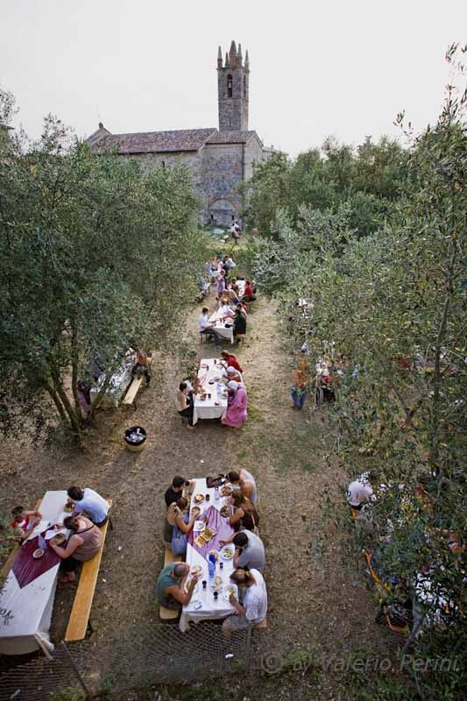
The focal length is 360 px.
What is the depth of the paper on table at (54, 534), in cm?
607.8
